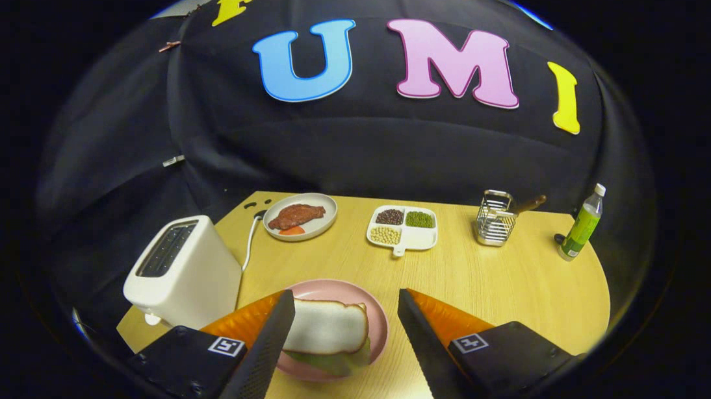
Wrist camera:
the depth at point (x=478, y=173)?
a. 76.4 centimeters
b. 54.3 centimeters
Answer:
b.
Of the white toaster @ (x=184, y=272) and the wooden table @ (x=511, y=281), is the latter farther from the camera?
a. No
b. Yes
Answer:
b.
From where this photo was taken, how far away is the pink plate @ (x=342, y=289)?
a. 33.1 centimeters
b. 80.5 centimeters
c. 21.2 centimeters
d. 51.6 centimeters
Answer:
a.
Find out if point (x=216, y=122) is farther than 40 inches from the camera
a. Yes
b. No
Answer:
b.
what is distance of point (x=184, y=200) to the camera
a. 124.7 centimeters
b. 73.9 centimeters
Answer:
b.
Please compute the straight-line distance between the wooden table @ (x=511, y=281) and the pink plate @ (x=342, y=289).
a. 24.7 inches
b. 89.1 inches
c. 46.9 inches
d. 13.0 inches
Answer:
d.
